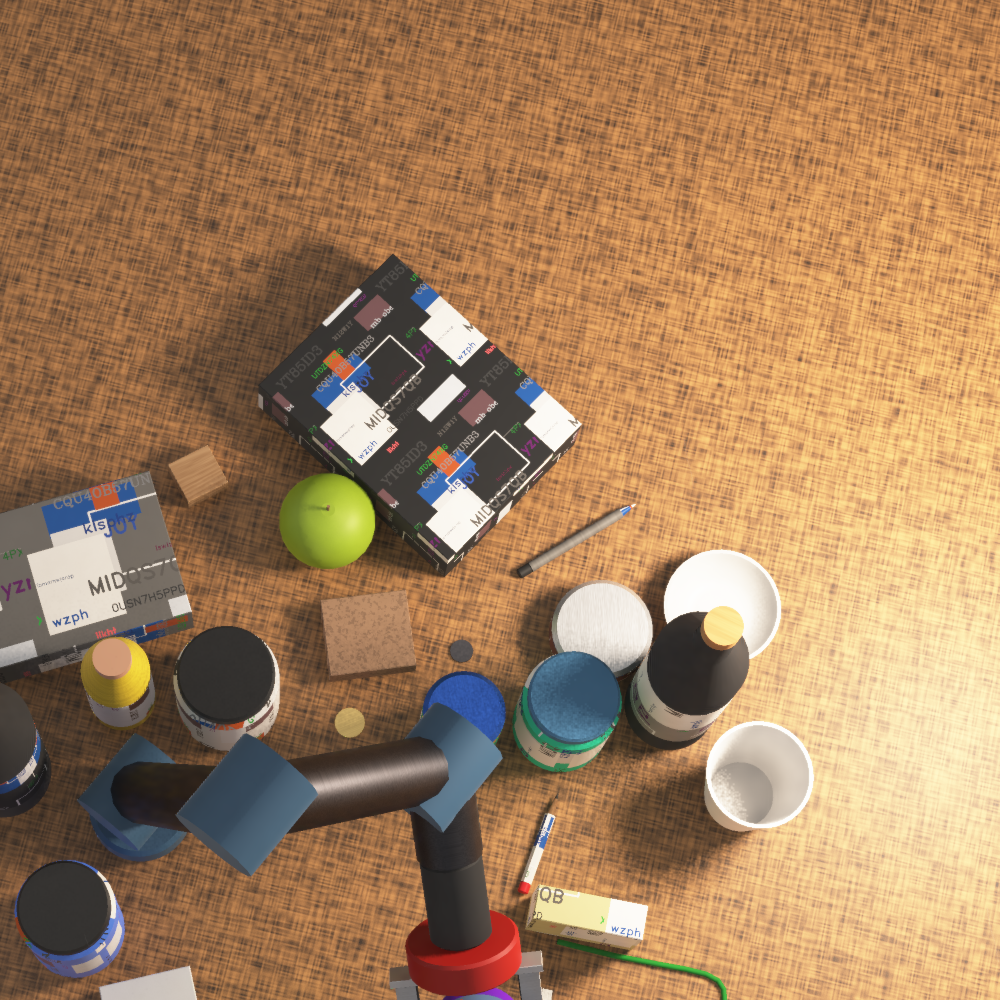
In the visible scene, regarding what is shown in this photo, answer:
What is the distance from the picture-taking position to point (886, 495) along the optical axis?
7.922 ft

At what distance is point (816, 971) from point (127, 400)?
0.75 m

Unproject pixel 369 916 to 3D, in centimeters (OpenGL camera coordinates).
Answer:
(-10.7, -34.1, -228.4)

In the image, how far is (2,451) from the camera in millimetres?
2365

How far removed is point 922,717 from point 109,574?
0.69m

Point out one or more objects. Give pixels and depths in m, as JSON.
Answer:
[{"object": "bottle", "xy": [688, 678], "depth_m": 2.138}, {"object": "block", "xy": [198, 476], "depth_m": 2.353}]

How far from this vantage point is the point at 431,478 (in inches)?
91.51

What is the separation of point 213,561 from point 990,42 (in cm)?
85.2

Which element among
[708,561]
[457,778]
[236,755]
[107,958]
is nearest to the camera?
[236,755]

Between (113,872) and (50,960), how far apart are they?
15.0cm

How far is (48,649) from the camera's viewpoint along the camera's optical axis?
7.427ft

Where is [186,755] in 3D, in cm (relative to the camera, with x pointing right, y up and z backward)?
(-25.9, -21.1, -230.8)

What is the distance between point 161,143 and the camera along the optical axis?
8.040 feet

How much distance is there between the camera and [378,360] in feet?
7.71

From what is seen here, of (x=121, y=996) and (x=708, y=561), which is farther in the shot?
(x=708, y=561)

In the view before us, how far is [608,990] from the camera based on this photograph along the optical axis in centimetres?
228.2

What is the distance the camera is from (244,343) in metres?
2.41

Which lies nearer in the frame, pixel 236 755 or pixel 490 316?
pixel 236 755
